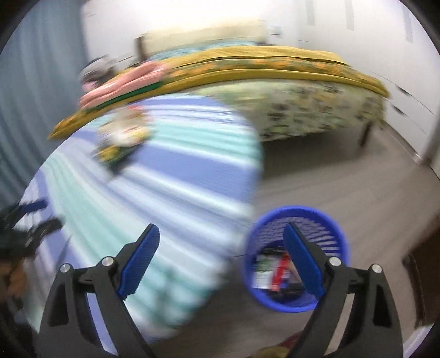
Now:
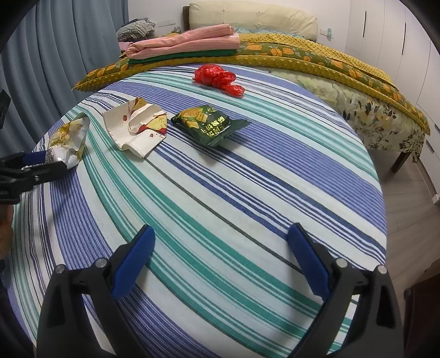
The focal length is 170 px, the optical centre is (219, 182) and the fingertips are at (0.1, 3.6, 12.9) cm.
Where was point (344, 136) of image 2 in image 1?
[220, 130]
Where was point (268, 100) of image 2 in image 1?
[165, 122]
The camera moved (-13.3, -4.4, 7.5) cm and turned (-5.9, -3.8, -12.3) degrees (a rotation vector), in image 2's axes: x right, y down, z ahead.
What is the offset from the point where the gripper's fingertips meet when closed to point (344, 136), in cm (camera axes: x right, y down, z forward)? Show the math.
Same point in image 1: (220, 130)
Lens distortion: too large to triangulate
Depth by eye ~ 18.5 cm
Right of the camera ~ 17.6 cm
Down from the camera ~ -6.5 cm
Offset = (right, down, depth) - fingertips = (17.6, -6.5, 18.5) - (0.1, 3.6, 12.9) = (17.5, -10.1, 5.6) cm
Between the fingers? no
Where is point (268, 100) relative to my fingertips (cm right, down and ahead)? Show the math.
Same point in image 1: (165, 122)
Lens distortion: too large to triangulate
Depth by eye ~ 23.6 cm
Right of the camera ~ 7.6 cm
Down from the camera ~ -12.8 cm
Offset = (right, down, depth) - fingertips = (7.6, -12.8, 23.6) - (0.1, 3.6, 12.9) = (7.5, -16.4, 10.7) cm
Between the fingers? no
